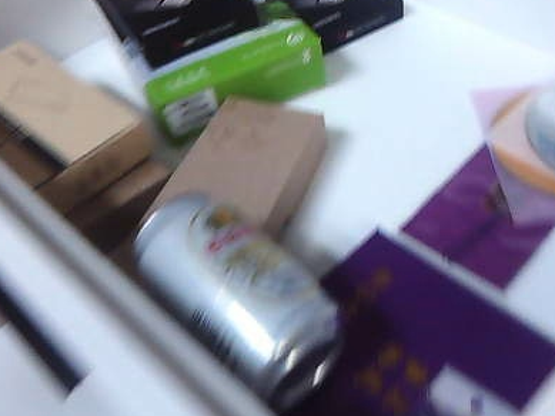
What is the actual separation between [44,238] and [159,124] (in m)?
0.209

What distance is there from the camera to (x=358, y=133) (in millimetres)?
496

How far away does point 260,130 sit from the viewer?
46.2cm

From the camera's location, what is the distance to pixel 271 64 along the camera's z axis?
0.496 metres

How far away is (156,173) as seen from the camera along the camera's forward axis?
448 mm

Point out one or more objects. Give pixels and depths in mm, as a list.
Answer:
- shiny silver can (237, 295): 330 mm

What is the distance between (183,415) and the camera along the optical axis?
240 millimetres

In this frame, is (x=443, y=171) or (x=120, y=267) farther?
(x=443, y=171)

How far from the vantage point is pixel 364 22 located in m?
0.560

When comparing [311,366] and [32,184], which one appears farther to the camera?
[32,184]

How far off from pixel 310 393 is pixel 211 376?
9.8 centimetres

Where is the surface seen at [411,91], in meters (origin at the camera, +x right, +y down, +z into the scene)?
(0.109, -0.095, 0.518)

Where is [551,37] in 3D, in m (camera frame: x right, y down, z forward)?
(0.203, -0.126, 0.463)

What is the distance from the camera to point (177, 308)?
13.77 inches

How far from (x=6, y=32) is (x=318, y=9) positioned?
0.263 meters

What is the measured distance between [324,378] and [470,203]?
0.169 meters

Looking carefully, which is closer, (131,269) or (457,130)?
(131,269)

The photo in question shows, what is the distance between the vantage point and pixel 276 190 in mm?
424
